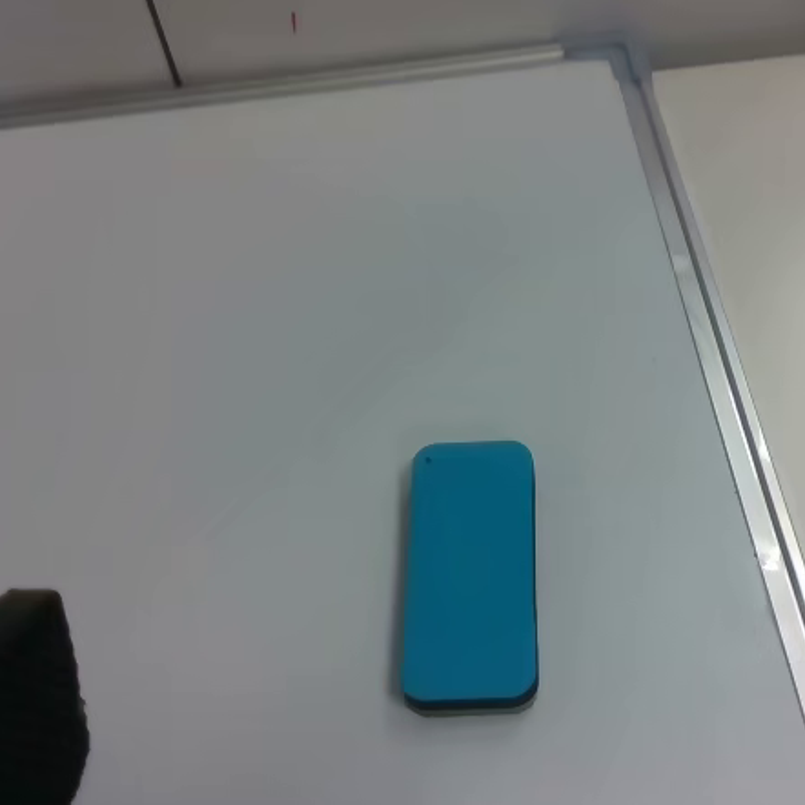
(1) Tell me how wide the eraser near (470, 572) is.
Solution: 5.3 centimetres
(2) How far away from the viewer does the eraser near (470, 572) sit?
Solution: 43.9 centimetres
